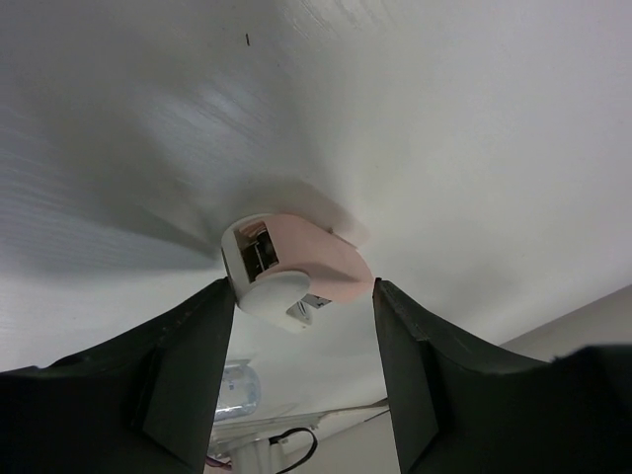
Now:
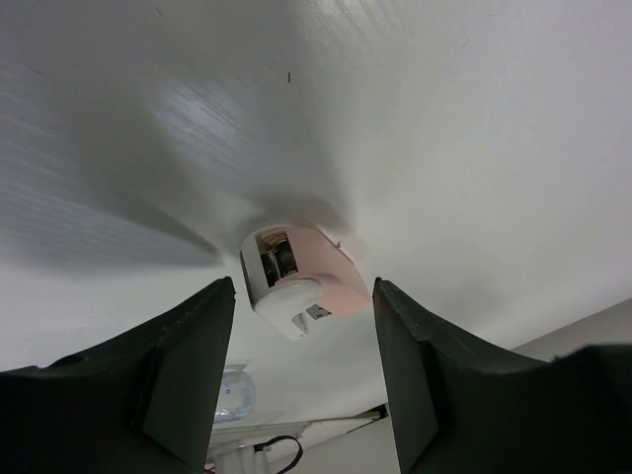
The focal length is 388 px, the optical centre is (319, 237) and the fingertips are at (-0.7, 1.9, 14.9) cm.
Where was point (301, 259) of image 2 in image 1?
[282, 250]
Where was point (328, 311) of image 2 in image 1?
[327, 299]
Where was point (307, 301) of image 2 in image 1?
[297, 292]
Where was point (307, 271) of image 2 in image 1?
[291, 261]
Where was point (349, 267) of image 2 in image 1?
[345, 251]
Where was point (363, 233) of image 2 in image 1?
[362, 218]
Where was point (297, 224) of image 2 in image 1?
[281, 212]
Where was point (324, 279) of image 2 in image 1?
[312, 269]
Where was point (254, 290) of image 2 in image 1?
[236, 287]
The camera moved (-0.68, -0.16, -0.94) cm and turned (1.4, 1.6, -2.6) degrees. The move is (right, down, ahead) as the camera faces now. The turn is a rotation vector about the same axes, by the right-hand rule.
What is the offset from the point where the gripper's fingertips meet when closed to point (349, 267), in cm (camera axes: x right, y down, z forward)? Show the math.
In image 1: (345, 251)
Lens distortion: small
Without the rotation = (345, 251) rotated by (-1.4, -1.6, 2.6) degrees = (333, 261)
Parallax in x = 333 - 349 = -16 px
Pixels from centre = 333 - 319 = 14 px
Depth = (focal length * move right - pixels from centre * move ahead) / parallax = (388 * (-0.68) - 14 * (-0.94)) / (-16) = (-263.84 - (-13.16)) / (-16) = -250.68 / (-16) = 15.7 cm
Right of the camera = (x - centre x) * depth / focal length = (349 - 319) * 15.7 / 388 = 1.2 cm
Down from the camera = (y - centre y) * depth / focal length = (267 - 237) * 15.7 / 388 = 1.2 cm
Offset = (right, down, depth) - fingertips = (1.2, 1.2, 15.7) - (-0.7, 1.9, 14.9) = (1.9, -0.7, 0.8) cm
Is that point where the fingertips would close? maybe
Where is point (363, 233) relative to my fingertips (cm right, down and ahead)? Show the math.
In image 1: (362, 218)
Lens distortion: small, but the shift is too small to rely on once the turn is undone
Depth: about 16.7 cm
Right of the camera = (x - centre x) * depth / focal length = (363 - 319) * 16.7 / 388 = 1.9 cm
Down from the camera = (y - centre y) * depth / focal length = (233 - 237) * 16.7 / 388 = -0.2 cm
Offset = (right, down, depth) - fingertips = (1.9, -0.2, 16.7) - (-0.7, 1.9, 14.9) = (2.6, -2.1, 1.8) cm
Is that point where the fingertips would close? no
